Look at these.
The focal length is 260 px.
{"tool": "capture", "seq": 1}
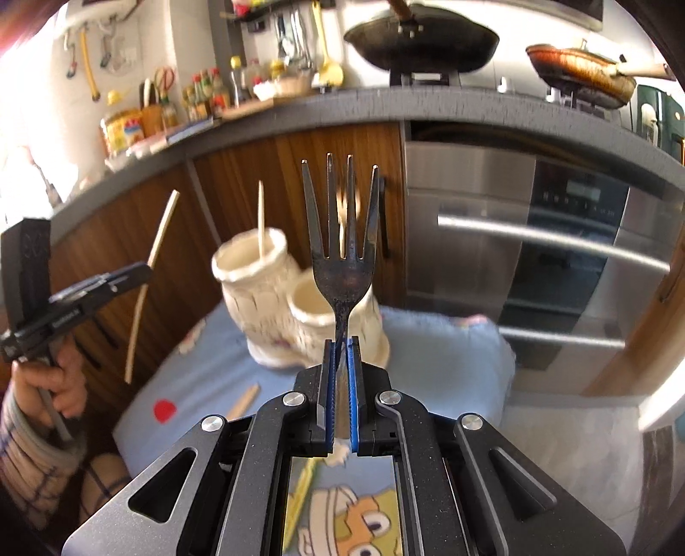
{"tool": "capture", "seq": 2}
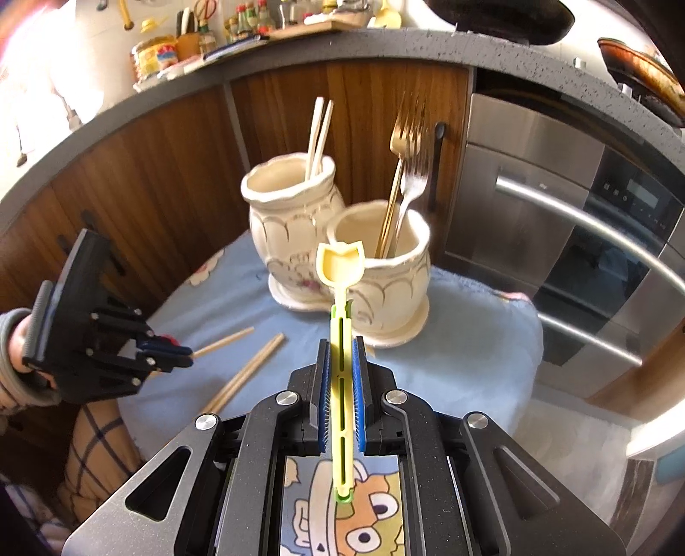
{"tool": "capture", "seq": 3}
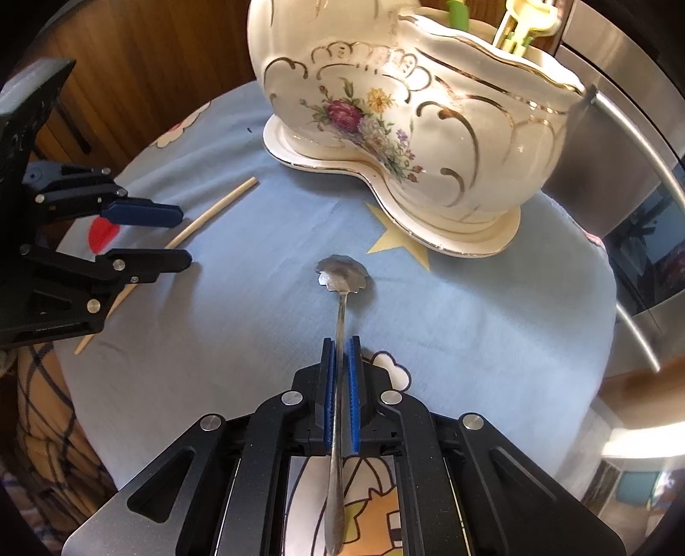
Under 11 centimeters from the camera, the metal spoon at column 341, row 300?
no

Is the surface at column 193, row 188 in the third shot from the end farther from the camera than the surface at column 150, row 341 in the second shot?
yes

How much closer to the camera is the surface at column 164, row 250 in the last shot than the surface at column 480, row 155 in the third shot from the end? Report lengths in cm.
18.2 centimeters

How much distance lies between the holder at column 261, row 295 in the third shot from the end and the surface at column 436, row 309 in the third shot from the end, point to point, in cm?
38.6 centimeters

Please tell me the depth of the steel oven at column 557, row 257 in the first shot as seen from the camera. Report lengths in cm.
34.1 centimeters

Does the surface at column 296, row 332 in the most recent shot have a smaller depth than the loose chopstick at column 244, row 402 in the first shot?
yes

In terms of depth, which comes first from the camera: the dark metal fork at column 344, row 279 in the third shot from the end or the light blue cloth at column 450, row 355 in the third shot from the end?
the dark metal fork

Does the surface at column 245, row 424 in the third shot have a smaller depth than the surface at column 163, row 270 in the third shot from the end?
yes

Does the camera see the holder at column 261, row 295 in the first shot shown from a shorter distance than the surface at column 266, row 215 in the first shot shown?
yes

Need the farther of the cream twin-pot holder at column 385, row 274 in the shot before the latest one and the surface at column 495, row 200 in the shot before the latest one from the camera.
the surface at column 495, row 200 in the shot before the latest one

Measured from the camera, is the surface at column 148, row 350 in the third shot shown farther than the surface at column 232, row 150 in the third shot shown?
no

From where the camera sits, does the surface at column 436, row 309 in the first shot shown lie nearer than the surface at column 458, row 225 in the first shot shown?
no

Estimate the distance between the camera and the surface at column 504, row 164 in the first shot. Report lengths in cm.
30.0 centimeters

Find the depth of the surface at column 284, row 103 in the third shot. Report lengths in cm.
11.1 centimeters

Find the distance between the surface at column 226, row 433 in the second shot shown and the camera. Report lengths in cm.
6.6 centimeters

